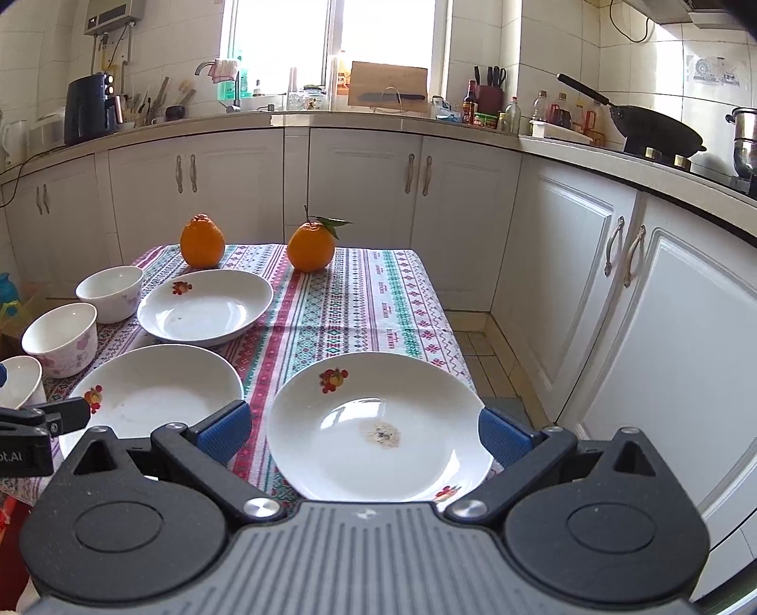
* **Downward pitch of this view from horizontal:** 28°
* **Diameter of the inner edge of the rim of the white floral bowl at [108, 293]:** 4.0 in
